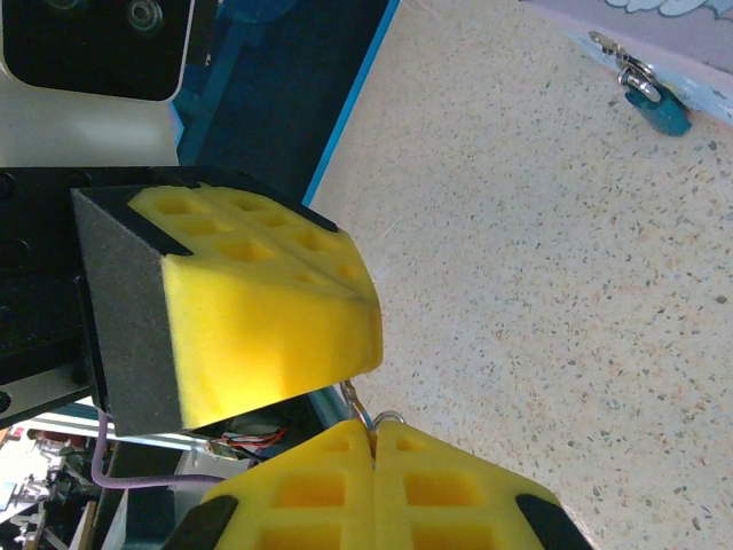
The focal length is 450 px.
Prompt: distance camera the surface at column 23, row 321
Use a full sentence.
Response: Relative to the camera, the surface at column 23, row 321 sits at a depth of 10.6 cm.

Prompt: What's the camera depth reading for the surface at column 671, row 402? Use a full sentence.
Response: Relative to the camera, the surface at column 671, row 402 sits at a depth of 18.4 cm.

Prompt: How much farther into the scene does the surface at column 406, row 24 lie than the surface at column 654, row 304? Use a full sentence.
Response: From the viewpoint, the surface at column 406, row 24 is farther than the surface at column 654, row 304 by approximately 38.6 cm.

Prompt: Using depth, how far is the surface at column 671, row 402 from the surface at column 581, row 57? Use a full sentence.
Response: From the surface at column 671, row 402 to the surface at column 581, row 57 it is 22.6 cm.

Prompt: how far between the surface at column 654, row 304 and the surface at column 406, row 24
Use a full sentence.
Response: The real-world distance between the surface at column 654, row 304 and the surface at column 406, row 24 is approximately 52.6 cm.

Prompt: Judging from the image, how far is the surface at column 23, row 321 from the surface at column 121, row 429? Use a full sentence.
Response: The estimated distance from the surface at column 121, row 429 to the surface at column 23, row 321 is 3.5 cm.

